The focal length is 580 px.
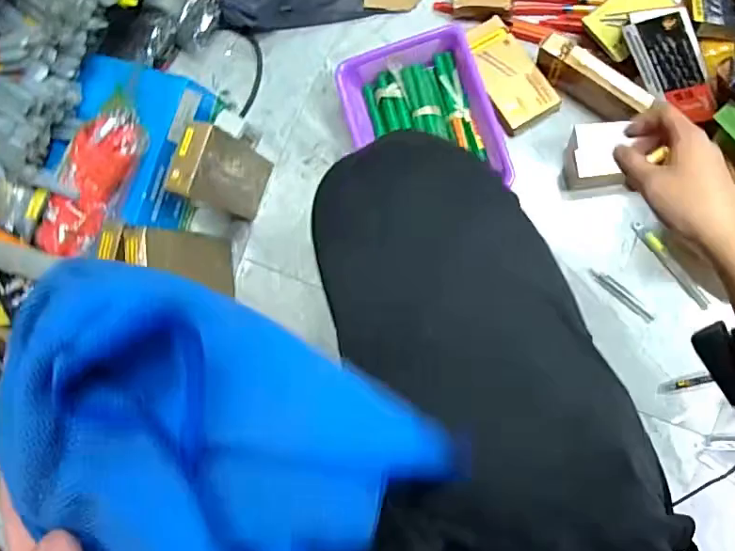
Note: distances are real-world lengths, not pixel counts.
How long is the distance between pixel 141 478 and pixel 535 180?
2.587 ft

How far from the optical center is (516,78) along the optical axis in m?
0.81

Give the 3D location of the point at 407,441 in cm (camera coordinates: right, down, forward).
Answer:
(1.7, 7.4, 25.3)

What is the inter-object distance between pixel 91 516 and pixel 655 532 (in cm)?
35.4

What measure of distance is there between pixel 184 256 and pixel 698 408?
31.02 inches

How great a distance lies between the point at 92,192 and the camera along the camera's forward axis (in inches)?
31.96

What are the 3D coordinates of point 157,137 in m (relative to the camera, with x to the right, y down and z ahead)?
(-0.319, -0.207, 0.812)

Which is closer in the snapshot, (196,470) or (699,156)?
(196,470)

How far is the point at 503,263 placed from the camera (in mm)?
348

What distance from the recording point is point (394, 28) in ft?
2.96

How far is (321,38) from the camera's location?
0.92m

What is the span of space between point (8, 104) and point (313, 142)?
1.639 feet

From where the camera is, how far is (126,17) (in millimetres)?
918

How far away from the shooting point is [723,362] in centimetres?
38.2

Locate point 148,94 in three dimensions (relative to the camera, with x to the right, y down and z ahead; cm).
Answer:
(-34.6, -27.7, 81.7)

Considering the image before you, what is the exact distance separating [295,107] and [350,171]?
1.887 feet

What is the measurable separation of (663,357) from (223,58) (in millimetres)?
885

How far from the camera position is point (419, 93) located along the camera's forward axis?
2.786ft

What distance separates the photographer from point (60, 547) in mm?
171
